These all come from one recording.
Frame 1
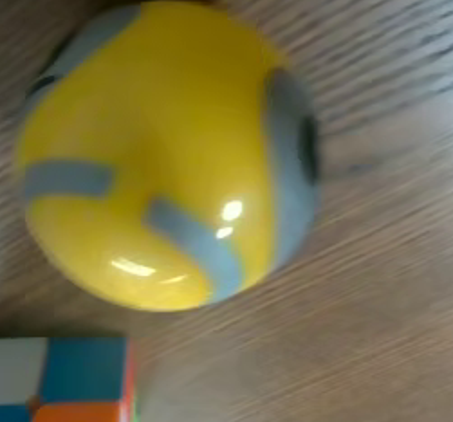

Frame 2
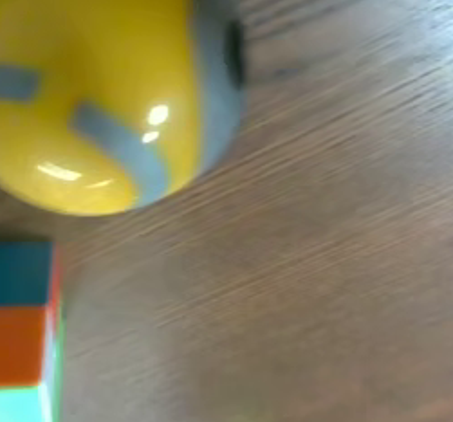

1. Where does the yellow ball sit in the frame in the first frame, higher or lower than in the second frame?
lower
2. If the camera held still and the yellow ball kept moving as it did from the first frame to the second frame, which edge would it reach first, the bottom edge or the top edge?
the top edge
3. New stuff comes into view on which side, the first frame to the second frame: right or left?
right
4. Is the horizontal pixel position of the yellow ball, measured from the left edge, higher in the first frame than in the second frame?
yes
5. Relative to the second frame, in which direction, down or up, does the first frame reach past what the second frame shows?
up
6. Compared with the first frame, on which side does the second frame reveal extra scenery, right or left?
right
